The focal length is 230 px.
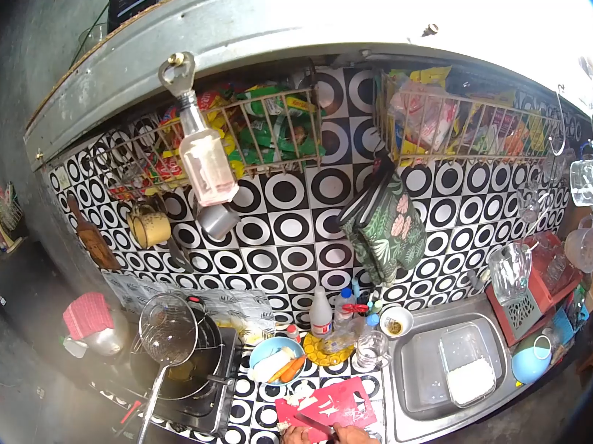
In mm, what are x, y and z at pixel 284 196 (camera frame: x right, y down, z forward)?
(-25, -57, 503)

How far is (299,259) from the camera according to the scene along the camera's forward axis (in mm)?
607

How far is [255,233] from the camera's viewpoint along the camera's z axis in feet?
1.843

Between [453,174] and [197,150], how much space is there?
0.528 m

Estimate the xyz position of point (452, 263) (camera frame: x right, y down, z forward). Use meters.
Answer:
(0.501, 0.136, 0.595)

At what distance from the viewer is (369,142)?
418 millimetres

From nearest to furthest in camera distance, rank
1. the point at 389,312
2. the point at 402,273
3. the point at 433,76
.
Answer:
the point at 433,76
the point at 402,273
the point at 389,312

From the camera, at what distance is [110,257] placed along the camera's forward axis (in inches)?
25.54

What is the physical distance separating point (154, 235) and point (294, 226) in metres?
0.320

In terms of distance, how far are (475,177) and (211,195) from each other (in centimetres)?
58.1

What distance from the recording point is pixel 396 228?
1.298ft

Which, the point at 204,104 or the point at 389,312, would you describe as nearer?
the point at 204,104

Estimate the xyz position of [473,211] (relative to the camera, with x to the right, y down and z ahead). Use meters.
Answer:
(0.488, -0.025, 0.484)

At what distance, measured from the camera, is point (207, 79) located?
1.134 ft

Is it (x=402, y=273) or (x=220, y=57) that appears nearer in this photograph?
(x=220, y=57)

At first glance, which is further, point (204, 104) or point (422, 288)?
point (422, 288)

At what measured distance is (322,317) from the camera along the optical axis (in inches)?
25.47

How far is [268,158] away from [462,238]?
596 mm

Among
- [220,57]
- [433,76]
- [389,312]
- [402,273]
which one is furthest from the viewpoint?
[389,312]

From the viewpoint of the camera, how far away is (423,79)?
0.221 m

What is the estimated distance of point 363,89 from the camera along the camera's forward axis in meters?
0.358

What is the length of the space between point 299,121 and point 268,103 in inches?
2.33

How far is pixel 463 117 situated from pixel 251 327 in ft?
2.869
